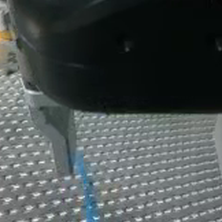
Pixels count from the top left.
Not the pixel distance, the real one: how far is pixel x=198, y=130 from pixel x=99, y=218? Answer in a sentence.
Pixel x=198, y=130 and pixel x=99, y=218 sit about 28.0 cm from each other.

Which of these two is further from the camera: pixel x=211, y=162, pixel x=19, y=178? Answer in a sentence.
As for pixel x=211, y=162 and pixel x=19, y=178, the farther away is pixel x=211, y=162.

i need the depth for pixel x=34, y=158
Answer in a sentence.
Seen from the camera, pixel x=34, y=158 lies at a depth of 43.3 cm.

